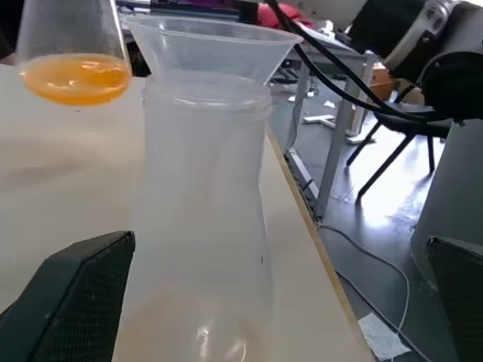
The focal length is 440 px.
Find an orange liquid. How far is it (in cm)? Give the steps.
Pixel: (73, 77)
Edge pixels: (23, 79), (129, 79)
Size in the image = 129 − 23 = 106 px
True size ≈ 7.2 cm
Distance from the camera = focal length × true size ÷ size in the image = 440 × 7.2 ÷ 106 = 29.9 cm
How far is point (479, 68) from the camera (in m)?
0.297
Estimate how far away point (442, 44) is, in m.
0.316
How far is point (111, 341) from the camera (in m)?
0.085
